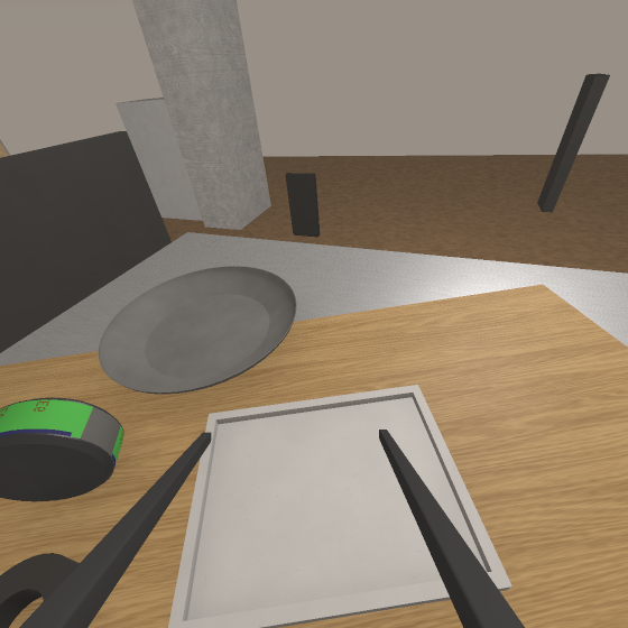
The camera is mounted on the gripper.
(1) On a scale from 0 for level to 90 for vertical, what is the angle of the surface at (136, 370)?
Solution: 26°
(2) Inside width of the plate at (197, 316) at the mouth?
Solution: 8.8 in
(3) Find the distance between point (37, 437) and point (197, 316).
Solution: 8.8 in
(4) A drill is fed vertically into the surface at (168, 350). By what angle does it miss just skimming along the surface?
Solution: 90°
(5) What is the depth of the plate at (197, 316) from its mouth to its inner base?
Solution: 1.0 in
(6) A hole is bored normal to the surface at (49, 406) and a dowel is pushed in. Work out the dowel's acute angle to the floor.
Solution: 65°
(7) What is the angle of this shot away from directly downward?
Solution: 51°
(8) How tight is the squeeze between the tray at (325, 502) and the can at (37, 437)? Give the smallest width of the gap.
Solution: 2.4 in
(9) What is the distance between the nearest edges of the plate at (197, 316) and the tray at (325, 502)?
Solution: 0.9 in
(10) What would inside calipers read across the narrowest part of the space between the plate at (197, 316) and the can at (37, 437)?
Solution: 1.4 in
